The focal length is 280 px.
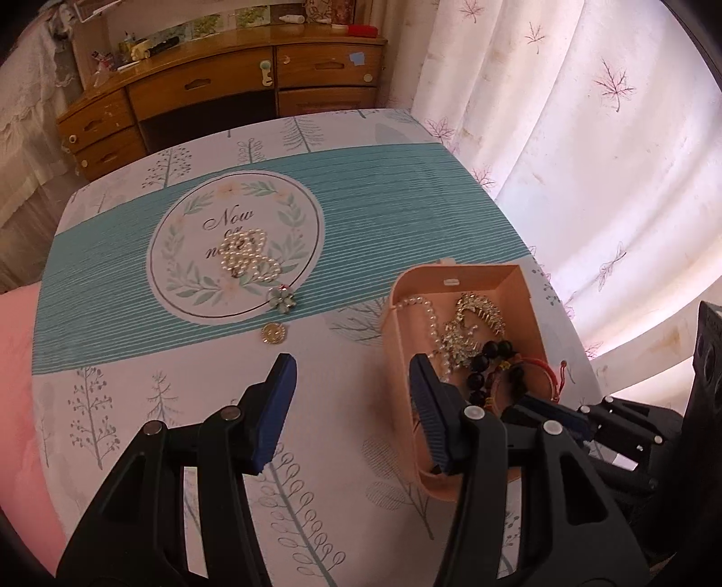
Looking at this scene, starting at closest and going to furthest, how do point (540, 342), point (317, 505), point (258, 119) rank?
1. point (317, 505)
2. point (540, 342)
3. point (258, 119)

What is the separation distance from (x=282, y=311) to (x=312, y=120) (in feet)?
1.11

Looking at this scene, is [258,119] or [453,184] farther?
[258,119]

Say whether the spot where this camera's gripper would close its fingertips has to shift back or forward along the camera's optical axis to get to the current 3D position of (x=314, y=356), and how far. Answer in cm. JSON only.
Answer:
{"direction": "forward", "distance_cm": 8.8}

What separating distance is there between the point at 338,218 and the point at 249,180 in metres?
0.13

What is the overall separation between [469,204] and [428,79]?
1.401 feet

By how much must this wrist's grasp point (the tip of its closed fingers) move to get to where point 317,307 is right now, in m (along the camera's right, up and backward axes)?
(-0.032, 0.014, -0.110)

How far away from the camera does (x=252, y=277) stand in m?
0.25

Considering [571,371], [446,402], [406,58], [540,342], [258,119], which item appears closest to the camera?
[446,402]

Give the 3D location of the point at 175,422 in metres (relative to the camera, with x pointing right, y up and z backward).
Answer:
(-0.148, -0.116, -0.174)

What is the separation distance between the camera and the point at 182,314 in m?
0.22

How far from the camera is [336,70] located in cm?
69.3

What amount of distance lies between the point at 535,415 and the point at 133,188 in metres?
0.52

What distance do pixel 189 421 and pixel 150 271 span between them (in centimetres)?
16.3

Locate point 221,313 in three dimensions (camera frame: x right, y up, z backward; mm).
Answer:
(-119, -26, -228)

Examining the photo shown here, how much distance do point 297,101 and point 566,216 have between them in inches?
33.13

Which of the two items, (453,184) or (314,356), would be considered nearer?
(314,356)

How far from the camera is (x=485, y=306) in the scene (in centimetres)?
24.0

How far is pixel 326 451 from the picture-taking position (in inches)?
7.16

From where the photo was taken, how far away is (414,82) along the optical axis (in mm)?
571

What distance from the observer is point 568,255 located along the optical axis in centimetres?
35.4

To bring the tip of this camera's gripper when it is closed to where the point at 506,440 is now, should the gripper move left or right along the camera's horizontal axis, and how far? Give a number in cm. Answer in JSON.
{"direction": "right", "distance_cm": 4.5}

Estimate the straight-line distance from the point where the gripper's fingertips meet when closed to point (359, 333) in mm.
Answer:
102

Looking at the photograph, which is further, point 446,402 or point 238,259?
point 238,259

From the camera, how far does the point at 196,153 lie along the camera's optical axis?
34.0 centimetres

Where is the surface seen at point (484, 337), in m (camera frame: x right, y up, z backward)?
(0.121, -0.050, -0.233)

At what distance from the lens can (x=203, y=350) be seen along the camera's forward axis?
209mm
